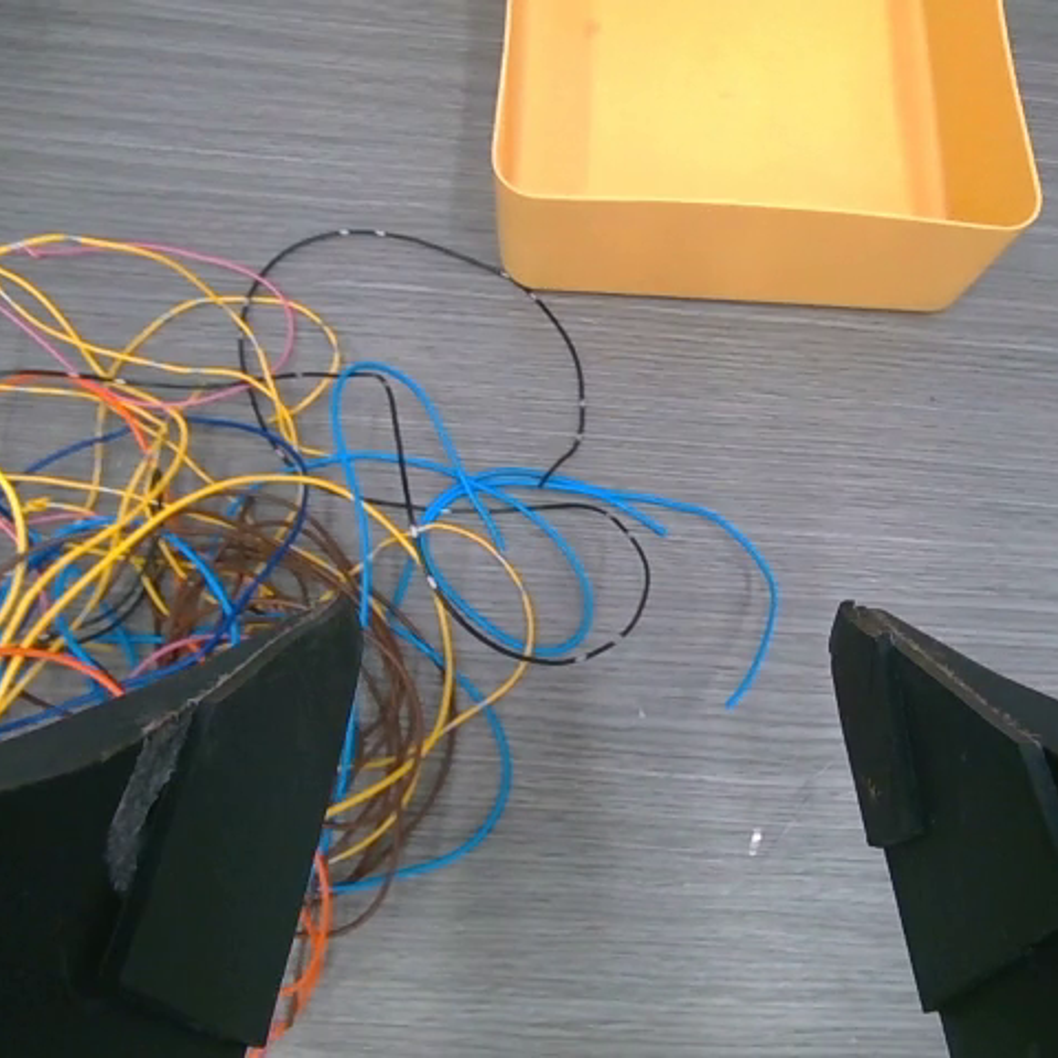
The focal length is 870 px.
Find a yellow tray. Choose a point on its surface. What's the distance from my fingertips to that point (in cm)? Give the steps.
Where the fingertips would meet: pixel (597, 632), depth ~ 14.9 cm
Yellow tray: pixel (818, 153), depth ~ 35.2 cm
Ahead = object depth - fingertip depth = 35.2 - 14.9 = 20.3 cm
Right of the fingertips ~ 8.7 cm
Down from the fingertips ~ -17.2 cm
Straight-line distance = sqrt(ahead**2 + right**2 + down**2) = sqrt(20.3**2 + 8.7**2 + (-17.2)**2) = 28.0 cm
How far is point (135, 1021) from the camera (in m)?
0.084
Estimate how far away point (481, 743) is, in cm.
27.6
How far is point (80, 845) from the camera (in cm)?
7.3
